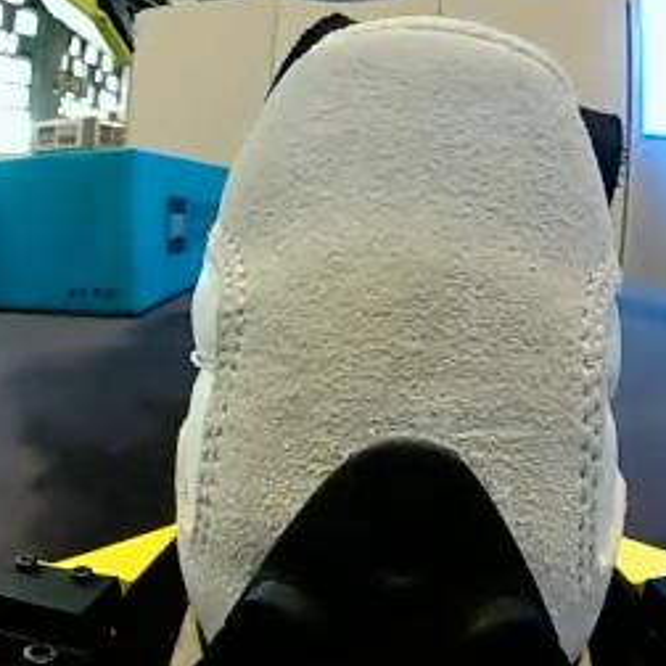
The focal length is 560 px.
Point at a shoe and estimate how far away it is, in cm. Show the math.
Position in the image: (410, 270)
Opposite edges: (193, 320), (618, 344)
Size in the image = √((618 − 193)² + (344 − 320)²) = 426 px
True size ≈ 6.5 cm
Depth = focal length × true size / size in the image = 560 × 6.5 / 426 = 8.5 cm
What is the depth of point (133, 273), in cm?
43.1
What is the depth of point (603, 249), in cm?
8.4
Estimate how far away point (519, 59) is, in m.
0.09
